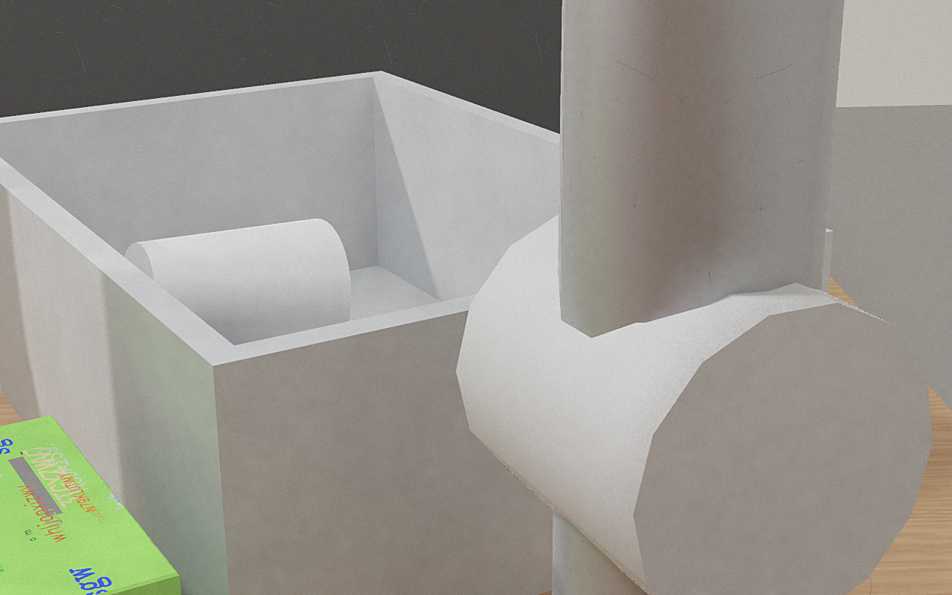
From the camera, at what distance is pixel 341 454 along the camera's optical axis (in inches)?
19.64

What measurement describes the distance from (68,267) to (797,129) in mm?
332

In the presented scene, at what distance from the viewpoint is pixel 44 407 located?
0.670 metres

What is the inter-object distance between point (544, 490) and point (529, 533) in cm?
14.9

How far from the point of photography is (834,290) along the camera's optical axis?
880 millimetres

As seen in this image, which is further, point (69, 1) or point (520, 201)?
point (69, 1)

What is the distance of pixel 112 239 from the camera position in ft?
2.708

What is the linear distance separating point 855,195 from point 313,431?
3.930 m

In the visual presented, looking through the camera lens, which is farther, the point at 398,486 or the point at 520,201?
the point at 520,201

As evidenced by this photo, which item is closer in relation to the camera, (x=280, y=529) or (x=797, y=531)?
(x=797, y=531)

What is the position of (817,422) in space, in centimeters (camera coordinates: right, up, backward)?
(8.5, -3.1, -37.4)

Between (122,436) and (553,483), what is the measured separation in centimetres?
22.9

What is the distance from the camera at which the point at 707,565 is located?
0.372m

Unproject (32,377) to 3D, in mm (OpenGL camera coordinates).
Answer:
(-201, -36, -680)

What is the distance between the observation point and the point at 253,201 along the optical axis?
0.864 meters

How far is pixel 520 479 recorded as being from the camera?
1.443ft

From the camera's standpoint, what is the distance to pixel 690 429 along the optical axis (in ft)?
1.169
